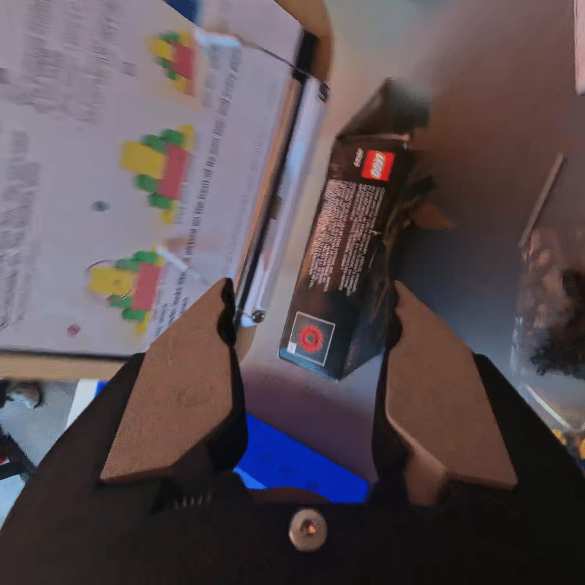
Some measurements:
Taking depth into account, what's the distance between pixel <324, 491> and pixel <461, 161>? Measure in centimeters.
30.5 centimeters
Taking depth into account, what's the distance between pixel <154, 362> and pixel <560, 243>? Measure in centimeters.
28.6 centimeters
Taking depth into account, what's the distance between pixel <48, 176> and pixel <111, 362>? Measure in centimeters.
12.9 centimeters
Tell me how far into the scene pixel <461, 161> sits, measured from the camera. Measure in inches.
10.6 inches
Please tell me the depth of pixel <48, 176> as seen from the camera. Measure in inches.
8.0 inches
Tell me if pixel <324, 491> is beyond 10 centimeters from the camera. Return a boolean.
True
